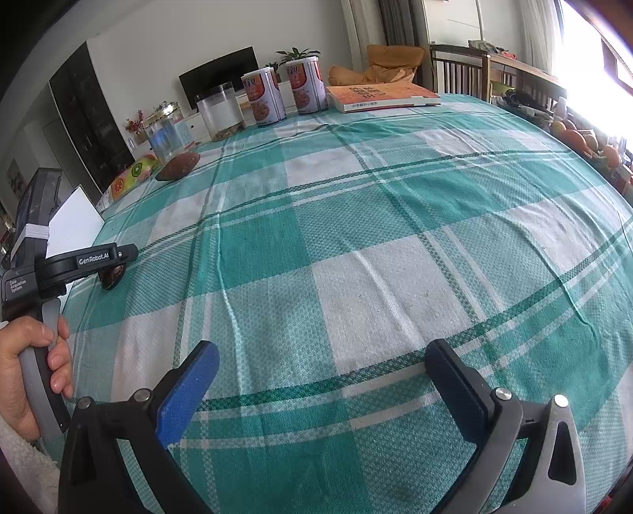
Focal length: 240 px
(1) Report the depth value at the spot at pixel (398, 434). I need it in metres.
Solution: Estimated at 0.087 m.
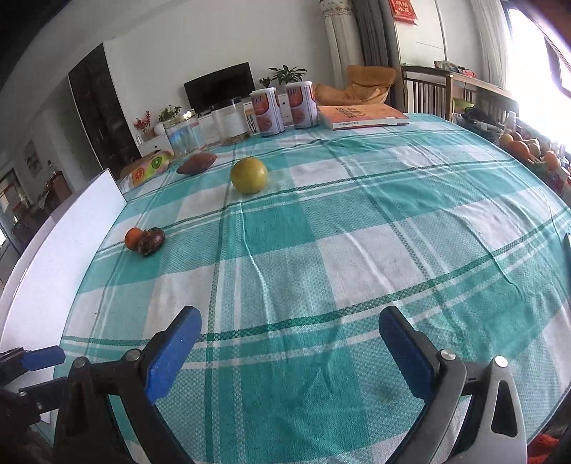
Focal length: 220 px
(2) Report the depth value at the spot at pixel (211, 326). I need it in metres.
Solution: Estimated at 0.156 m.
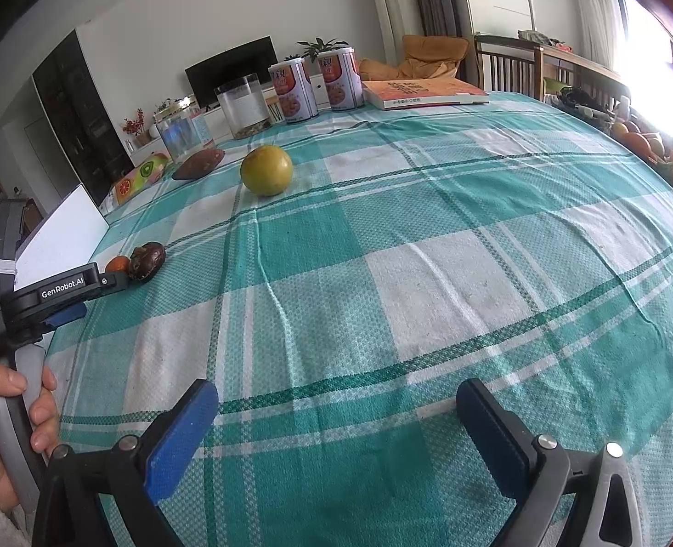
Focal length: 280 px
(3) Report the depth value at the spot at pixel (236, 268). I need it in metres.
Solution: Estimated at 0.192 m.
